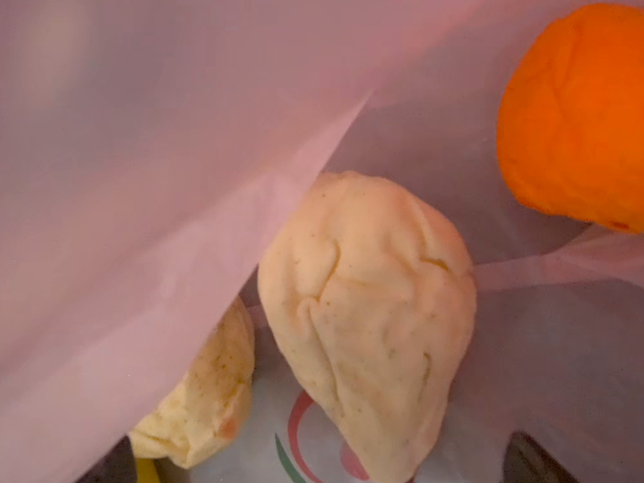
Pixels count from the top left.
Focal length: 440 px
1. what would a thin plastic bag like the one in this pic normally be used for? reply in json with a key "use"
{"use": "carrying or storing things"}
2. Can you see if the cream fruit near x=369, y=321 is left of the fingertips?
no
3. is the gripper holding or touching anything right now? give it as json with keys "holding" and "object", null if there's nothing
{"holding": false, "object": null}
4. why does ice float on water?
ice is less dense than liquid water because water expands as it freezes.
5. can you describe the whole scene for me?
a few lumpy, dough-like pieces are sitting on thin, pinkish see-through plastic that looks like a bag. a pale cream, pear-shaped one is in the middle, another pale lump is partly hidden on the left, and a bright orange rounded one is at the top right. there's a bit of red and green print near the bottom, and dark blurry tips in the lower corners.
